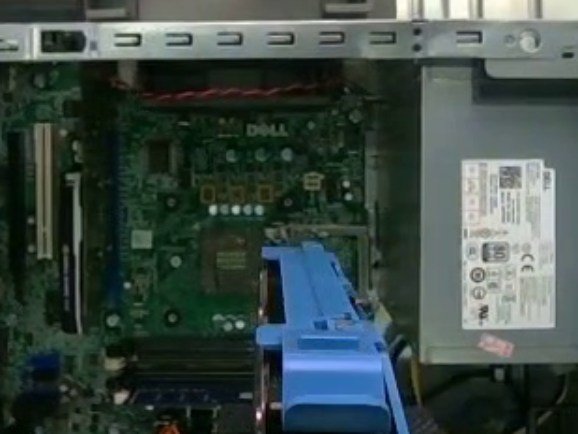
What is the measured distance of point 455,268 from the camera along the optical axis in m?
0.342

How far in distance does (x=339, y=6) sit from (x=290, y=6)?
46mm

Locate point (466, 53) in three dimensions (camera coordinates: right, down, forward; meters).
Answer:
(0.077, -0.071, 0.320)

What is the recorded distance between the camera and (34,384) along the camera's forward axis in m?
0.484

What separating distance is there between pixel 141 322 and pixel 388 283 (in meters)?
0.163

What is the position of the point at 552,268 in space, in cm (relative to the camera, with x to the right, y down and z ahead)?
(12.0, 2.3, 34.3)

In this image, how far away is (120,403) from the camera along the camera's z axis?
46.6cm

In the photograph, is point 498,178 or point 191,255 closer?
point 498,178

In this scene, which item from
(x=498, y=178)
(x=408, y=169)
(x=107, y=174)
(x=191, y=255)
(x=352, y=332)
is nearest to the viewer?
(x=352, y=332)

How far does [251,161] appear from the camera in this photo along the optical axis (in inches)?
18.67

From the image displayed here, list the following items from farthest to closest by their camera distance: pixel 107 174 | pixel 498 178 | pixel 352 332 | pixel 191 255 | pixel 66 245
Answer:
pixel 191 255 → pixel 107 174 → pixel 66 245 → pixel 498 178 → pixel 352 332

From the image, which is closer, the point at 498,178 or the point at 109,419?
the point at 498,178

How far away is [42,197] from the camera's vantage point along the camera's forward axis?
46.1 cm

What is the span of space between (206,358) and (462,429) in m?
0.176

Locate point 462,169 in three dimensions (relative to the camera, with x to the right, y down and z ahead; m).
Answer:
(0.079, -0.022, 0.338)

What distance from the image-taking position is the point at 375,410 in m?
0.126

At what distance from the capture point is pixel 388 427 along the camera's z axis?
12.8 centimetres

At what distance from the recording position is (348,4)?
17.47 inches

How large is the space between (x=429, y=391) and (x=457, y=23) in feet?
0.889

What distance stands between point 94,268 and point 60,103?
0.383 ft

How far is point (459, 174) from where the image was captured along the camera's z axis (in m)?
0.338

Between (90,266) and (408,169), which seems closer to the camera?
(408,169)

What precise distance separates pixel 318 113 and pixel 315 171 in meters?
0.037
